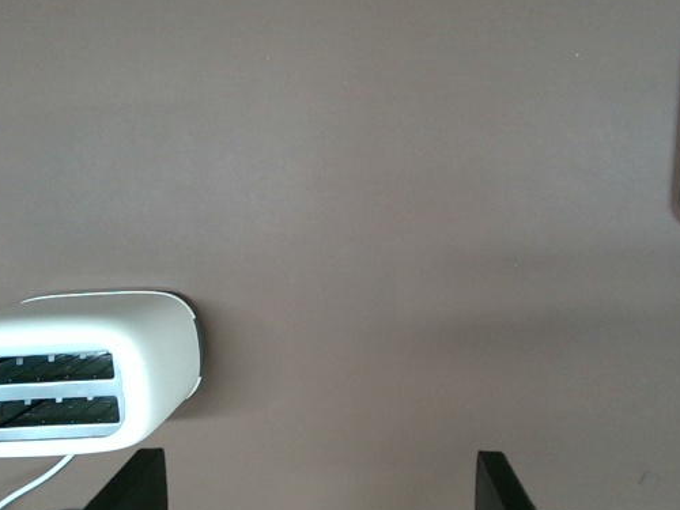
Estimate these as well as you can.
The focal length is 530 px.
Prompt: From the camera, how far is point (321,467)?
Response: Around 63.8 cm

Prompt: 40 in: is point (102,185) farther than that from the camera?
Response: Nope

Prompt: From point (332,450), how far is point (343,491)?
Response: Around 5.5 cm

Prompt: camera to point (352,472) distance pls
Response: Around 63.7 cm

